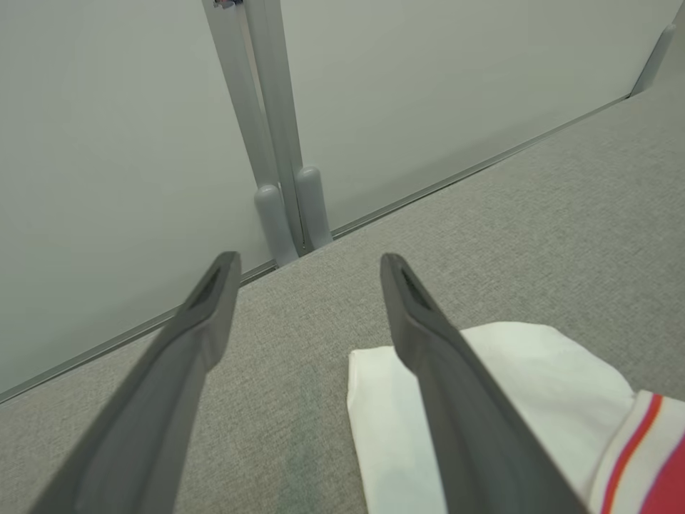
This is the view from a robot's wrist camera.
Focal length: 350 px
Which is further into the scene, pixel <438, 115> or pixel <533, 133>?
Pixel <533, 133>

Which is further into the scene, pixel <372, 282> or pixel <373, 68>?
Pixel <373, 68>

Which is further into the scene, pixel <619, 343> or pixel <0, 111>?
Pixel <0, 111>

